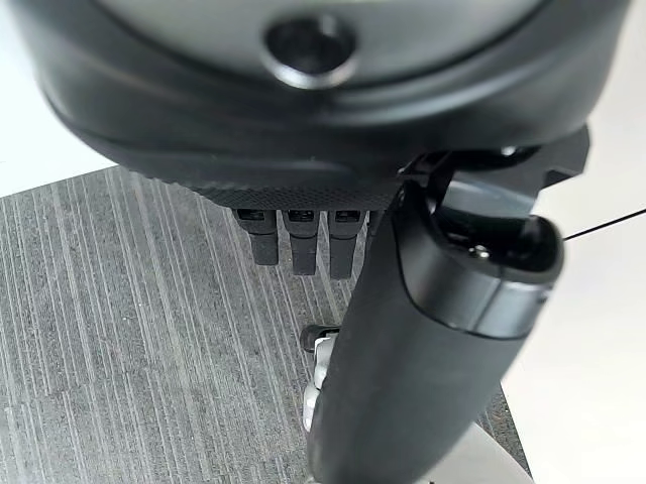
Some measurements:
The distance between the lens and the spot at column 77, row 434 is twenty-one inches.
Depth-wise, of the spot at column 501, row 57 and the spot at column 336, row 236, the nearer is the spot at column 501, row 57.
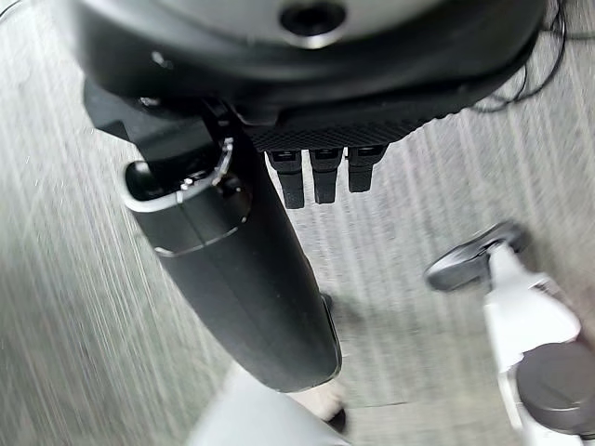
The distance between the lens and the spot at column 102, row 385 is thirty-two inches.
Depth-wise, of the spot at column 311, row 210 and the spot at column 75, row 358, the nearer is the spot at column 311, row 210.
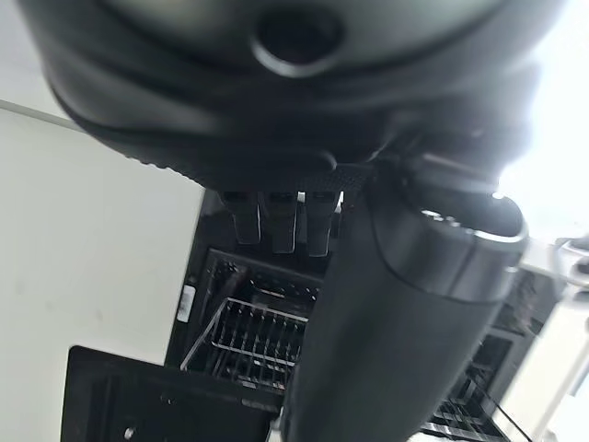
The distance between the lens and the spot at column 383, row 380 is three inches.
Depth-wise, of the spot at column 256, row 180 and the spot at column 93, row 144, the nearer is the spot at column 256, row 180.
